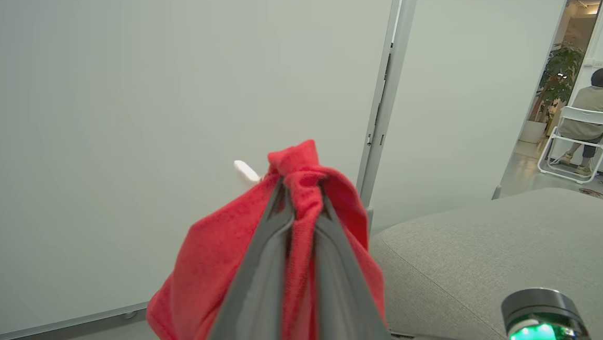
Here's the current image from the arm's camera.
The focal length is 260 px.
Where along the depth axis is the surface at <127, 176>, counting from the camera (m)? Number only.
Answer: 0.49
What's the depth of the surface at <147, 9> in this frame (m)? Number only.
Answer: 0.40
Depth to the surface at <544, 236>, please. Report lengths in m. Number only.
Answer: 0.57
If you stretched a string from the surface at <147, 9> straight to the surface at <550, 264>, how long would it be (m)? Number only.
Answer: 0.84
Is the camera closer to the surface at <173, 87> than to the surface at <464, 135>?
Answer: yep
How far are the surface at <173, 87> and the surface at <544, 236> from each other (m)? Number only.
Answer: 0.85
